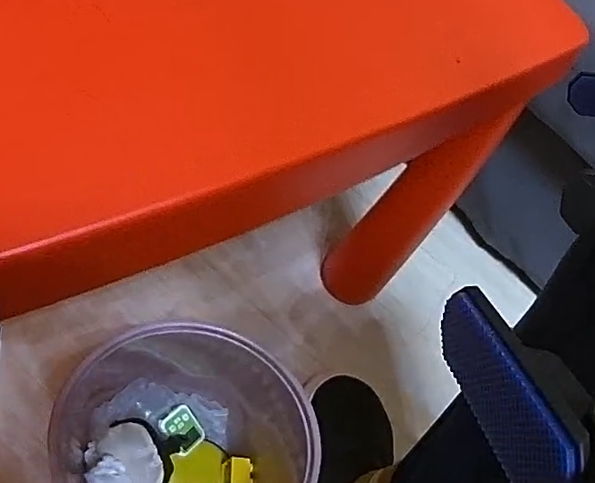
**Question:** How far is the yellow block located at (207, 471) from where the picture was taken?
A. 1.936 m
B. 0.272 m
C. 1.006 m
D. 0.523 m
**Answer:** D.

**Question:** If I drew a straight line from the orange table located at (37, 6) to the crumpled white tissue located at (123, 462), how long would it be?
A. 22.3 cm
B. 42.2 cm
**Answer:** B.

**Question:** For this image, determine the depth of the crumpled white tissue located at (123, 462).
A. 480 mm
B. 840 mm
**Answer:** A.

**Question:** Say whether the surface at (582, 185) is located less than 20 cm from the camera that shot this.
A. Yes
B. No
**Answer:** A.

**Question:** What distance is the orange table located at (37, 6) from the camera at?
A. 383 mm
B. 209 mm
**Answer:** B.

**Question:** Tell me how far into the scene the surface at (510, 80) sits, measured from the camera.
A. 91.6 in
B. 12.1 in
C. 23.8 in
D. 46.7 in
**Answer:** B.

